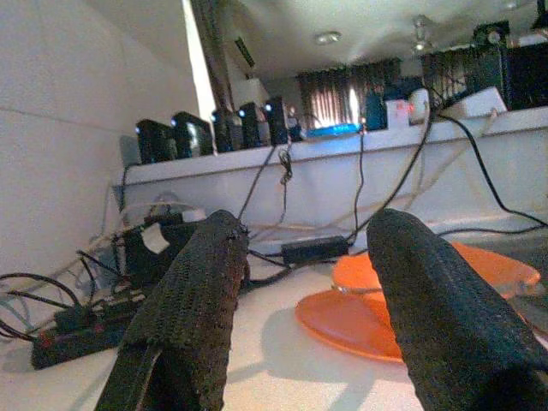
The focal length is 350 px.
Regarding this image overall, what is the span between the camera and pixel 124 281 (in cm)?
64.8

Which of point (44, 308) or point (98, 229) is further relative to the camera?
point (98, 229)

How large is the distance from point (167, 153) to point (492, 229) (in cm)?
72.0

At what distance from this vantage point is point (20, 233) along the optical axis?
0.52 m

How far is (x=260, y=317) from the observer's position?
45.2 centimetres

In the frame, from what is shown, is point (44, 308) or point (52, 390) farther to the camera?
point (44, 308)

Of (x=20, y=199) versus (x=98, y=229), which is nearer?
(x=20, y=199)

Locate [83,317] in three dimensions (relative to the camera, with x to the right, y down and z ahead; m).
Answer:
(-0.243, 0.137, 0.427)

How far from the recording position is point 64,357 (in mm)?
398

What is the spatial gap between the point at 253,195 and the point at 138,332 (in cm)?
68.2

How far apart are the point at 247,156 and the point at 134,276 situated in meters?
0.32

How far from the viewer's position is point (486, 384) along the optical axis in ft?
0.18

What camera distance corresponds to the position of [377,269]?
0.10 m

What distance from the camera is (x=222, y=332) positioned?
0.07 metres

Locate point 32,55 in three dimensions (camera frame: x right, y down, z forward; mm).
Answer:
(-426, -262, 591)

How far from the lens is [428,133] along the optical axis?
0.65 m

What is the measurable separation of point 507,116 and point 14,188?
85.6cm
